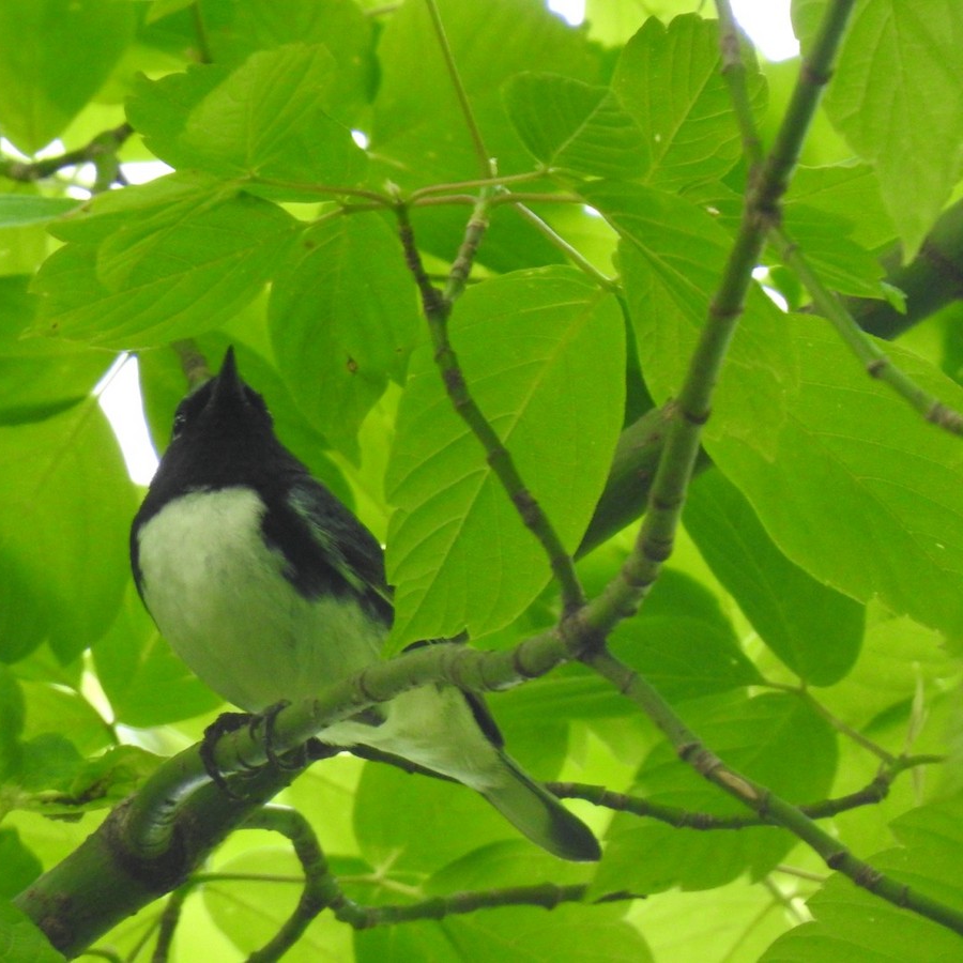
Question: ok so the surface at (873, 524) and the surface at (26, 646), which one is further away from the camera in this shot
Answer: the surface at (26, 646)

Question: Is distance camera to the green leaf located at (540, 434) smaller than 0.2 meters? Write 1 for yes and 0 for no.
Answer: 0

Question: Between the thin twig located at (470, 404) and the green leaf located at (540, 434), how far is it?
Answer: 0.022 meters

Question: What's the distance between the surface at (26, 646) and the surface at (179, 676)?
Answer: 0.056 meters

